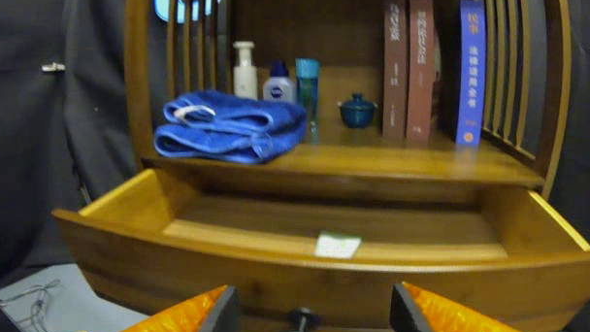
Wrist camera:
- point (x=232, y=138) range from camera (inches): 15.9
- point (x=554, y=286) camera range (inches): 7.0
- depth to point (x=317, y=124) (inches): 25.0
